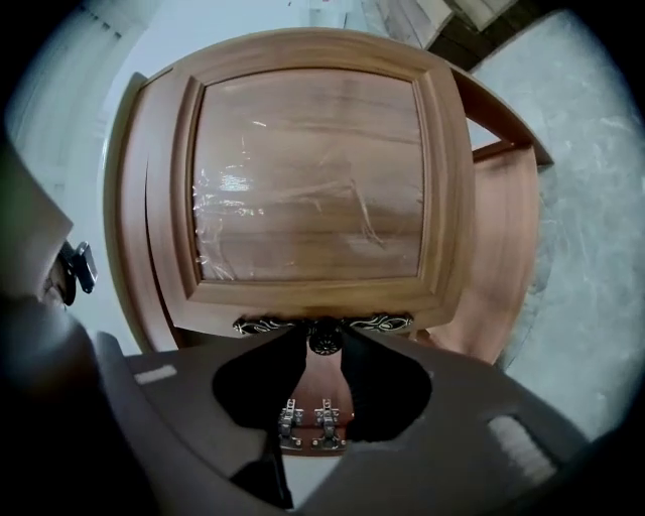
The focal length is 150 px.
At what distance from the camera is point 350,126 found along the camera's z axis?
0.09 meters

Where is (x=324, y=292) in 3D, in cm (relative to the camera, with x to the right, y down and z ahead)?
(0.0, 3.1, 10.5)

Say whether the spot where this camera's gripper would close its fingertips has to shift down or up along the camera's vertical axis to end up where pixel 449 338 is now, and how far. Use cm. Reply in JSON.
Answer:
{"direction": "down", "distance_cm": 19.2}

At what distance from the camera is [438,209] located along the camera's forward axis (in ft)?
0.32

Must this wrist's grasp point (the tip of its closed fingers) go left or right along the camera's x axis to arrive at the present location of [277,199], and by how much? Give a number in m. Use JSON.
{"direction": "left", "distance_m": 0.023}

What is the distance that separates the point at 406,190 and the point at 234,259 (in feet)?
0.44

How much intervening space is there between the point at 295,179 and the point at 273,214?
0.03m

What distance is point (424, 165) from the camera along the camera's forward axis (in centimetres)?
9.2

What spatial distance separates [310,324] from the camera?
0.10 m

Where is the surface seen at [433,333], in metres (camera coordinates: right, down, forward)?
(0.346, 0.263, 0.378)

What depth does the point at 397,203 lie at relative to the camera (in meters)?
0.10

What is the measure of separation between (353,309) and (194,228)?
12.7 centimetres

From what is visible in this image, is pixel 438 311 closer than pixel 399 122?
No

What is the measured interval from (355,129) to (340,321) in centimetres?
13.5

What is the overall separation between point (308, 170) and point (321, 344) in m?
0.12

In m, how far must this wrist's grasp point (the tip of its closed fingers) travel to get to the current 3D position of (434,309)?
0.10

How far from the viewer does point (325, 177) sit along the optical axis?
0.09 meters

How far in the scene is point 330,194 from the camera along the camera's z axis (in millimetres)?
96

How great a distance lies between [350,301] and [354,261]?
0.097ft

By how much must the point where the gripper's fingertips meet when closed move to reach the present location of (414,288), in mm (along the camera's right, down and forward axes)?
(79, -22, 1)

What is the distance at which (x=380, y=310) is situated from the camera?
106 millimetres

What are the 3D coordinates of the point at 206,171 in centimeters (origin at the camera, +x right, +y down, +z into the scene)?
(-8.7, -5.8, 8.9)

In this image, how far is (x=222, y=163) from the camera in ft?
0.29
